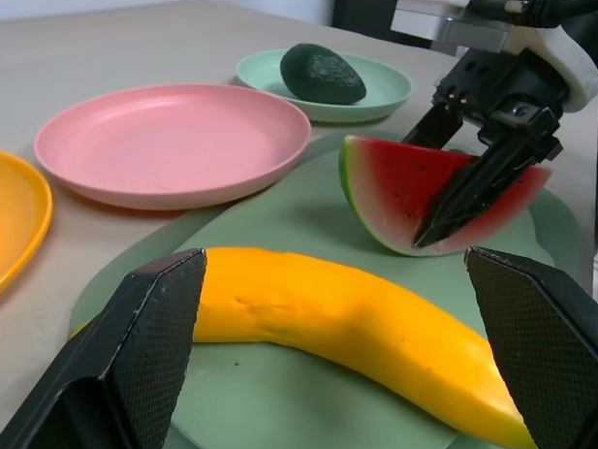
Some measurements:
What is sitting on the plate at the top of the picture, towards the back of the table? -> It looks like a dark green avocado, possibly a toy one.
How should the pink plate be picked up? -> Grip it by its raised rim and keep it level as you lift.
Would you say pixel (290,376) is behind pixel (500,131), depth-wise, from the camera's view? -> No.
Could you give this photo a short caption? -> Robot grippers among fruit and colourful plates
